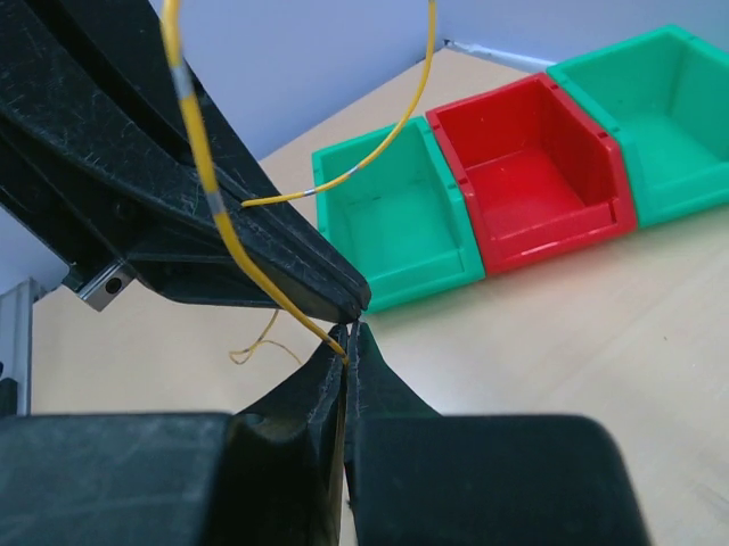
point (248, 311) depth value (inches) ... 17.8
estimated 3D distance, point (248, 311) to point (155, 203) (inches) ... 13.6
depth diff point (448, 363) - point (97, 66) (inches) ... 9.1
farther from lens, point (466, 80) or point (653, 156) ... point (466, 80)
nearer of point (46, 256) and point (155, 203) ... point (155, 203)
point (97, 66) ↔ point (46, 256) distance (inches) ... 25.4
point (466, 80) ↔ point (653, 156) distance (inches) ... 11.3
